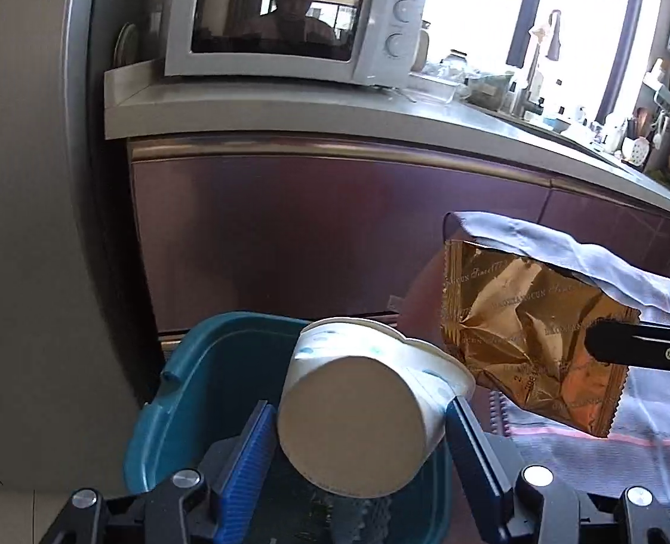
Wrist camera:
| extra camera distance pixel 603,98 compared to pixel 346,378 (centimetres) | 126.4 |
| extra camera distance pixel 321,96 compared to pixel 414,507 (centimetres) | 28.1 |
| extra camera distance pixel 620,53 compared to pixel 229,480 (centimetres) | 113.0 |
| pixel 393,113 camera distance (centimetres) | 47.1 |
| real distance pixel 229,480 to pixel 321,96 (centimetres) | 51.5 |
